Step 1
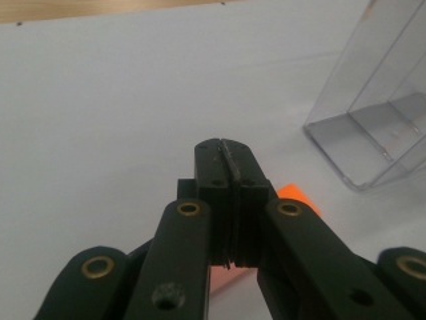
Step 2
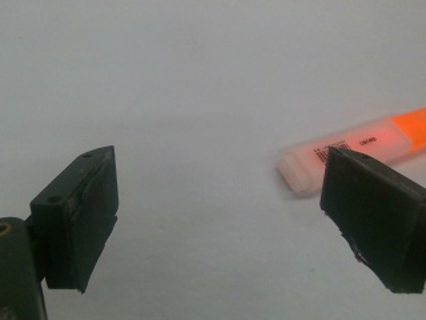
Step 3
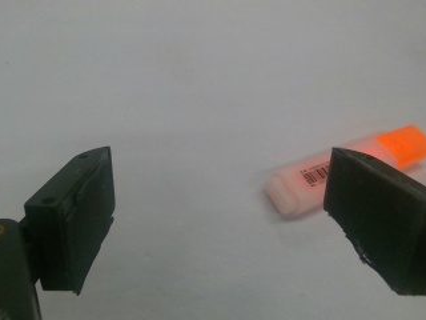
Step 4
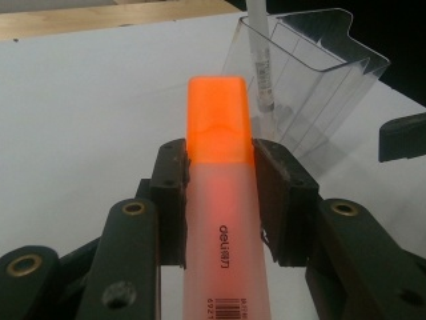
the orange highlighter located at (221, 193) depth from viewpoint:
3.4 inches
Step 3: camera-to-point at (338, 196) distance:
3.6 inches
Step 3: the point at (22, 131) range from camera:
6.2 inches
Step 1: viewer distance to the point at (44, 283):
4.9 inches
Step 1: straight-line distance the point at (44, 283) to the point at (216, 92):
6.5 inches
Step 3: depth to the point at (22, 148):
6.0 inches
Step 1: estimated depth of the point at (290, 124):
8.3 inches
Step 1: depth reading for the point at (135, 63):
9.1 inches
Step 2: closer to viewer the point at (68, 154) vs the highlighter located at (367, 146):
the point at (68, 154)
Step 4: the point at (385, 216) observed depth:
9.5 inches
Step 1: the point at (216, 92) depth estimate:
8.8 inches
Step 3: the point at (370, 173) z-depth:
3.1 inches
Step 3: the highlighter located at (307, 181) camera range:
6.2 inches
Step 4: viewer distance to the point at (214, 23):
16.7 inches
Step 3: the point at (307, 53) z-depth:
10.7 inches
